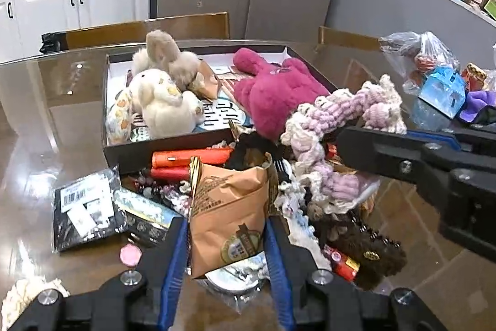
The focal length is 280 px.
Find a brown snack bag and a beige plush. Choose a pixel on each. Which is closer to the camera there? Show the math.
Brown snack bag: at (230, 200), depth ≈ 11.0 cm
Beige plush: at (161, 54), depth ≈ 33.9 cm
Compare the depths: 11.0 < 33.9
Closer: brown snack bag
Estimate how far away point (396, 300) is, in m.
0.064
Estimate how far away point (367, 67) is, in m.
0.580
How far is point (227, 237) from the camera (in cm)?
10.6
